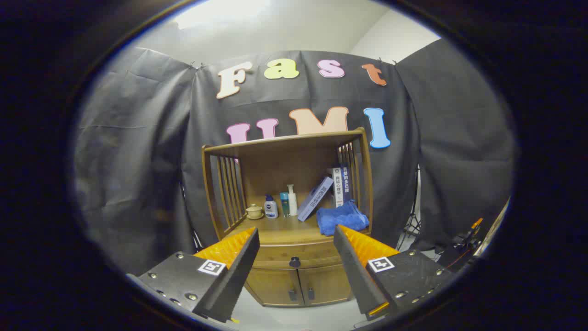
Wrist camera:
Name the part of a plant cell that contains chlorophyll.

The chloroplast.

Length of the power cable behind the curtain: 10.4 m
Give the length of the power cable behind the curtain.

The power cable behind the curtain is 10.4 m long.

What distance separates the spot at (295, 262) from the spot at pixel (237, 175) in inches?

22.3 inches

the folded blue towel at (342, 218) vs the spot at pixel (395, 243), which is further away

the spot at pixel (395, 243)

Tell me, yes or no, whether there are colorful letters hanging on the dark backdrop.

Yes, colorful letters are hanging on the dark backdrop.

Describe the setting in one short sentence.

A wooden cabinet with an open shelf stands in front of dark curtains.

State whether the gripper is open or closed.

It is open.

